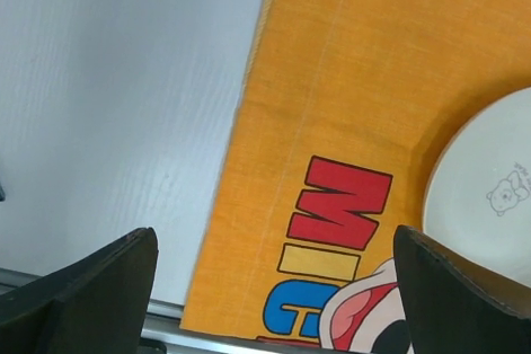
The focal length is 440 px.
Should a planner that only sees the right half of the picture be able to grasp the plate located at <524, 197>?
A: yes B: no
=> A
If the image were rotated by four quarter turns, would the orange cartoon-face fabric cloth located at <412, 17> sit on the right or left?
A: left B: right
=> B
